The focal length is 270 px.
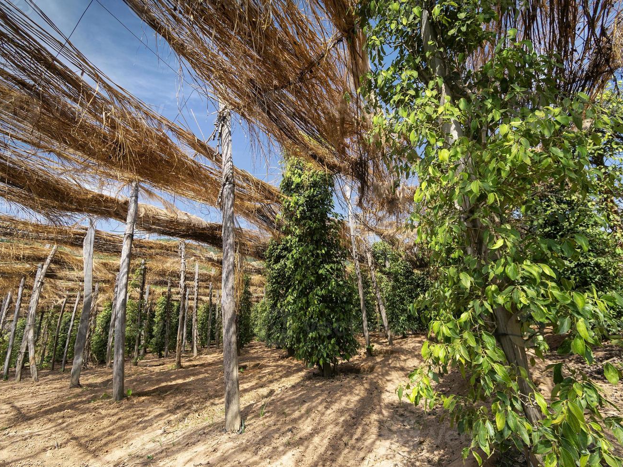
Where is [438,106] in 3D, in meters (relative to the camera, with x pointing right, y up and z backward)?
(0.72, 0.73, -1.58)

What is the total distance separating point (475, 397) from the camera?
1.32 m

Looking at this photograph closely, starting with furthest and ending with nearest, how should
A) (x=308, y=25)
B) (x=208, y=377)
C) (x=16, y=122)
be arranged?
(x=208, y=377) > (x=16, y=122) > (x=308, y=25)

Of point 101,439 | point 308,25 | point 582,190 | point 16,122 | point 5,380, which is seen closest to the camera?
point 582,190

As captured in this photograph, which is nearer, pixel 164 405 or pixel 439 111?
pixel 439 111

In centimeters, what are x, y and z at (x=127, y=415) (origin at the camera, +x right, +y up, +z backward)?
(-313, -309, -458)

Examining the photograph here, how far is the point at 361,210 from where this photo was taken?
400 cm

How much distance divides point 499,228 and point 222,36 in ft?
6.35

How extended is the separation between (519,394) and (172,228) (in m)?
7.20

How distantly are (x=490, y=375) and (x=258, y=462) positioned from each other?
290cm

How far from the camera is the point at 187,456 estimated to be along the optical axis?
122 inches

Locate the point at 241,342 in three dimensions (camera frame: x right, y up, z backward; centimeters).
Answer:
(-335, -520, -1297)

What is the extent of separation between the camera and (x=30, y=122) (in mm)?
2483

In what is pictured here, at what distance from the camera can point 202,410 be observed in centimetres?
470

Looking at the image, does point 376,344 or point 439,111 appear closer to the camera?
point 439,111

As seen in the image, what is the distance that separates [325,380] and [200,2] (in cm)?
624

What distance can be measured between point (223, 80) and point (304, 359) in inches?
228

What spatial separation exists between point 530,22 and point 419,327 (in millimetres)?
11497

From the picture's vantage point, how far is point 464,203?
1491mm

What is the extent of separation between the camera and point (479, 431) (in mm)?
1090

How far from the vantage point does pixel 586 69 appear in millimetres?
1942

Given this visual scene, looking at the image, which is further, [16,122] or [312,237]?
[312,237]

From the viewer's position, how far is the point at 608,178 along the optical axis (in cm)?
127
